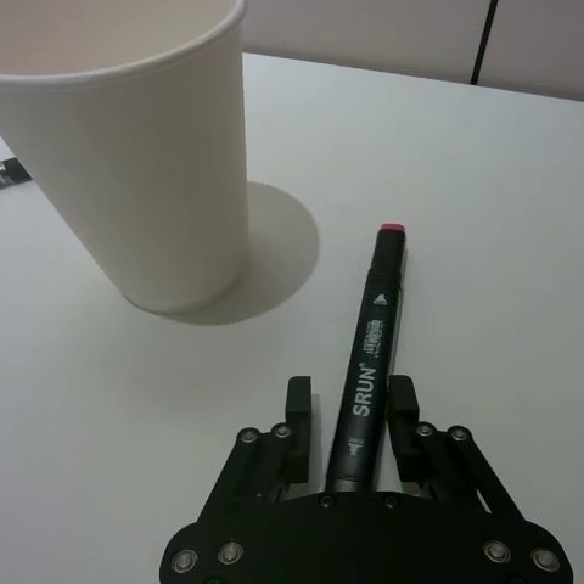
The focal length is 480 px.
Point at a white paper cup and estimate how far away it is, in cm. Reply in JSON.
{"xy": [113, 96], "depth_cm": 11.9}
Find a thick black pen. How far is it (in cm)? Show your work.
Pixel: (361, 413)
Edge pixels: (350, 355), (390, 362)
Span in pixels = √((390 − 350)² + (362 − 355)²) = 41 px
Actual span ≈ 1.5 cm
Depth = focal length × actual span ÷ span in pixels = 480 × 1.5 ÷ 41 = 17.6 cm
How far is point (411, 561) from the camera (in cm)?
10.0
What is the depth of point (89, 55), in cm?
18.0
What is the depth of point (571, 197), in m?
0.255
